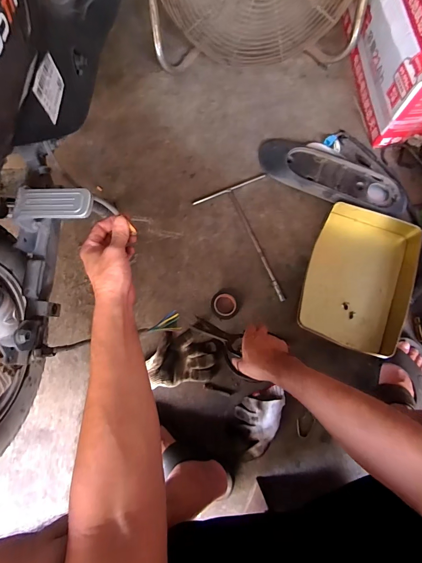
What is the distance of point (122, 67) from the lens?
2.820 ft

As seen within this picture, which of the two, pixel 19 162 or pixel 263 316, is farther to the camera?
pixel 263 316

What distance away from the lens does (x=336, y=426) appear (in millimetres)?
395

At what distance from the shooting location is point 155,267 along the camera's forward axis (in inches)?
28.83

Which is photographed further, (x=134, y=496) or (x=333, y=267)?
(x=333, y=267)

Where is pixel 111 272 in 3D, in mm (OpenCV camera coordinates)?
(-127, -12, 402)

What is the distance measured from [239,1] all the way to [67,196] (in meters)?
0.591

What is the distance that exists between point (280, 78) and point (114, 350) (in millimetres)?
868

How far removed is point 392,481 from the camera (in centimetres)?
33.7

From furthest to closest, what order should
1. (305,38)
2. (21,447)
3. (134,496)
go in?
(305,38)
(21,447)
(134,496)

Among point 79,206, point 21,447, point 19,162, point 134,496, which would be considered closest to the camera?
point 134,496

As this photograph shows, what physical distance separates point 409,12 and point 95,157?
76.1 cm

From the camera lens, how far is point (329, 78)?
881mm

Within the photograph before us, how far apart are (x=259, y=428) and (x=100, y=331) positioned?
416 mm

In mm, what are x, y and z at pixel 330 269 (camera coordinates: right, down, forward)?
(276, -27, 727)

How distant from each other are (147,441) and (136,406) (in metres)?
0.037

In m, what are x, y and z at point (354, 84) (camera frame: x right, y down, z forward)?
(0.389, -0.534, 0.855)

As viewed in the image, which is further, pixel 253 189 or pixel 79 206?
pixel 253 189

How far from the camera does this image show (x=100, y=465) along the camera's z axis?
307 mm

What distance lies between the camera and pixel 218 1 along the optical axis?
657 millimetres

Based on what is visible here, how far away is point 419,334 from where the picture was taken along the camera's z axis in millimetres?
695

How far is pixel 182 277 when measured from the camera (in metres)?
0.730

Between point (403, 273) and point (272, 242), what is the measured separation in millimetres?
299
